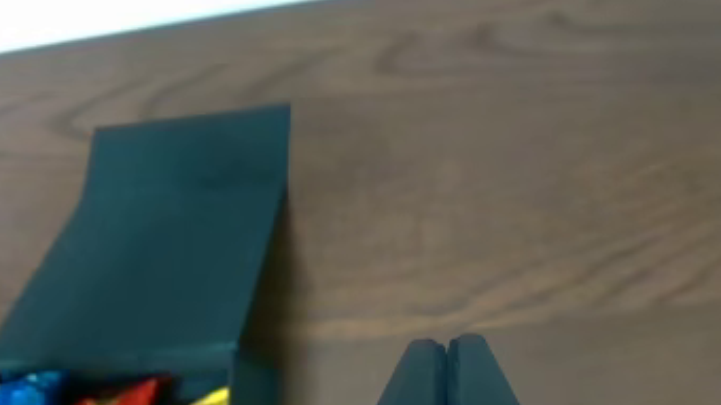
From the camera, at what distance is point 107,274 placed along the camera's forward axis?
58.6 centimetres

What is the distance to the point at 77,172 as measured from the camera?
2.278ft

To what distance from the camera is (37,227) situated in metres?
0.680

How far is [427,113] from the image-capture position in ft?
2.051

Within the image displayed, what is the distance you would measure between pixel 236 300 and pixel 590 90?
347 mm

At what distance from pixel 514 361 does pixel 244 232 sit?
0.240m

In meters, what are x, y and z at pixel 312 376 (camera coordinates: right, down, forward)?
(-0.035, 0.135, 0.560)

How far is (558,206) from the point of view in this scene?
22.05 inches

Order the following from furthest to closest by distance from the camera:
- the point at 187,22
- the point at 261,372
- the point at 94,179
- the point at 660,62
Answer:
the point at 187,22, the point at 94,179, the point at 660,62, the point at 261,372

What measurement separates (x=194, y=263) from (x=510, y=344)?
25.7cm

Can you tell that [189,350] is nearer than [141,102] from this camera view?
Yes

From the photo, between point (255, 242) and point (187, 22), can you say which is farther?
point (187, 22)

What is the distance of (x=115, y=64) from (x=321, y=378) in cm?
40.3

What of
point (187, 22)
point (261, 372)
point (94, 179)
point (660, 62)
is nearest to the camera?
point (261, 372)

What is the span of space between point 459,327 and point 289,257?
0.517ft

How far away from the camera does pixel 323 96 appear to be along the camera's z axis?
661 millimetres

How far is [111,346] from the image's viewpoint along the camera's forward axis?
527mm

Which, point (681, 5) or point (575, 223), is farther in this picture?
point (681, 5)

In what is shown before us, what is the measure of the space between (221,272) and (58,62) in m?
0.359

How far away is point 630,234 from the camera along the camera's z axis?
1.760 ft

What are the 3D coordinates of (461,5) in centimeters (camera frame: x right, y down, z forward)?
(10.0, -19.6, 66.4)

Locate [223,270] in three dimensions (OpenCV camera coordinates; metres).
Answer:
(-0.104, 0.051, 0.556)

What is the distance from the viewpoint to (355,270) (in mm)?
585
